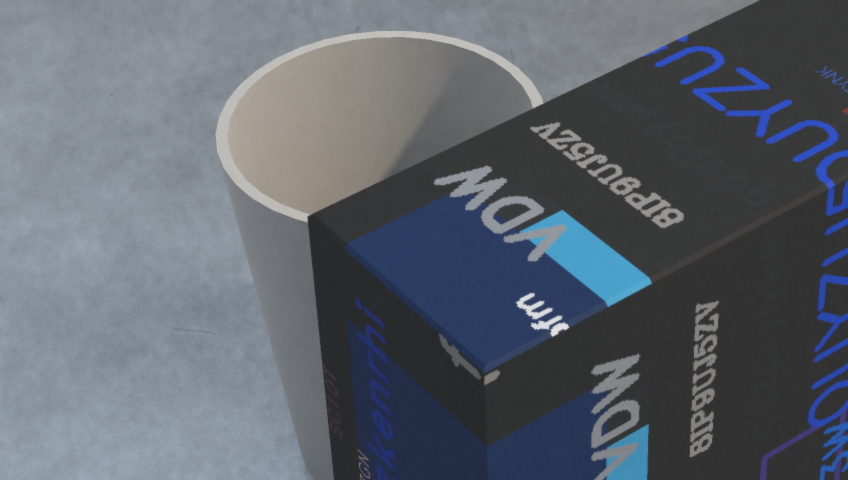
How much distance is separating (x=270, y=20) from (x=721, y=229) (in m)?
0.43

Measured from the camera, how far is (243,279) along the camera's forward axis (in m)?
0.70

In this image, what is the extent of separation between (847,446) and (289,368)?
18.6 cm

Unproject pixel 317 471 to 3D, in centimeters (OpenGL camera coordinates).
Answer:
(-3.0, -6.4, -62.5)

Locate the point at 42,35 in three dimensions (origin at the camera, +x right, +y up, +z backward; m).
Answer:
(-0.137, 0.074, -0.810)

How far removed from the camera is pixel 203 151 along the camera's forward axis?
753 millimetres

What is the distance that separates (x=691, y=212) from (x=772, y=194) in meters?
0.01

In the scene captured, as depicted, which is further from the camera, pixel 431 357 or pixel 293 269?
pixel 293 269

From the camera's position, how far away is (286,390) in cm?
61.3

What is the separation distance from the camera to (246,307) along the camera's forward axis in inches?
27.18

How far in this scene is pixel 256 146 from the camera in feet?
1.95

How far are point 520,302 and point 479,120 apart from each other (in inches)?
8.87

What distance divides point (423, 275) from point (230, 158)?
18.2 cm

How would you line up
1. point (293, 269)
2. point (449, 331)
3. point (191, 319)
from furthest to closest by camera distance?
point (191, 319) → point (293, 269) → point (449, 331)

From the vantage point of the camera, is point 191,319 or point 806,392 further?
point 191,319

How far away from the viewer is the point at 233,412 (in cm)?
65.5

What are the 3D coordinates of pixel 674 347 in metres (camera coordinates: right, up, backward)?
(0.045, -0.019, -0.402)

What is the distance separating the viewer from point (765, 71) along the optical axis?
0.43 meters

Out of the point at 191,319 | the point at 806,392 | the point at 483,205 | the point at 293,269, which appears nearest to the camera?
the point at 483,205

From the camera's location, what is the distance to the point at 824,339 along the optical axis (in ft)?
1.41

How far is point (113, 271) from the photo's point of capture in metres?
0.71

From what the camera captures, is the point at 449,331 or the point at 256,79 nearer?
the point at 449,331

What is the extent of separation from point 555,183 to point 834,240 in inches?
2.09
